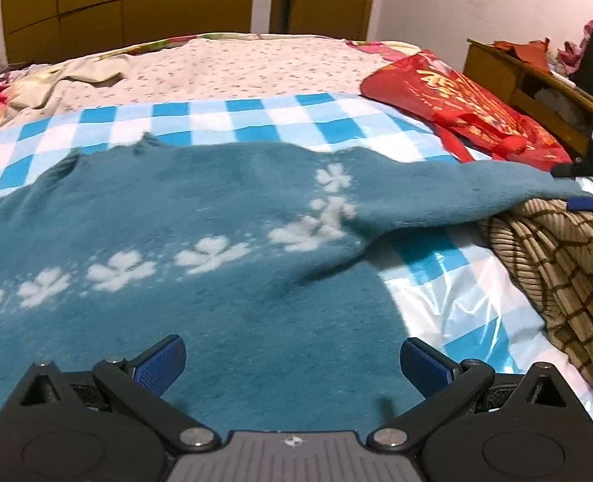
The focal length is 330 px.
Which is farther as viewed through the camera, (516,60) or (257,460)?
(516,60)

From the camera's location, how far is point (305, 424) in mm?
158

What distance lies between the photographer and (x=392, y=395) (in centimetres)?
17.6

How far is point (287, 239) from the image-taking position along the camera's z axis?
25.0 cm

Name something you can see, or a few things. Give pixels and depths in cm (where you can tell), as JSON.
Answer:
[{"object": "wooden wardrobe", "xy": [125, 5], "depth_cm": 139.6}, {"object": "tan striped garment", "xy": [577, 274]}]

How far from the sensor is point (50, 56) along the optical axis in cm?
138.1

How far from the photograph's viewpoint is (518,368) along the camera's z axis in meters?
0.200

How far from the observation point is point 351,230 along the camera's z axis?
0.261 meters

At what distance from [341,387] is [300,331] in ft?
0.146

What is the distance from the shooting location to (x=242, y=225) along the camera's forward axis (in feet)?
0.848

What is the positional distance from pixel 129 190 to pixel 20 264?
12.7 centimetres

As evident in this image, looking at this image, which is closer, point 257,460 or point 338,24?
point 257,460

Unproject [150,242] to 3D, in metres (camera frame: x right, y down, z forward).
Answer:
(-0.115, 0.000, 0.241)

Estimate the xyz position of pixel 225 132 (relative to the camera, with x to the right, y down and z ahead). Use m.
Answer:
(-0.090, -0.140, 0.401)

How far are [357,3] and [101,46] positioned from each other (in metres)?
2.048

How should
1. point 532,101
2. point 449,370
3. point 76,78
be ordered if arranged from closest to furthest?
point 449,370 → point 76,78 → point 532,101

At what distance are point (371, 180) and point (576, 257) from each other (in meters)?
0.210

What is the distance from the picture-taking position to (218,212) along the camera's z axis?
27.1cm
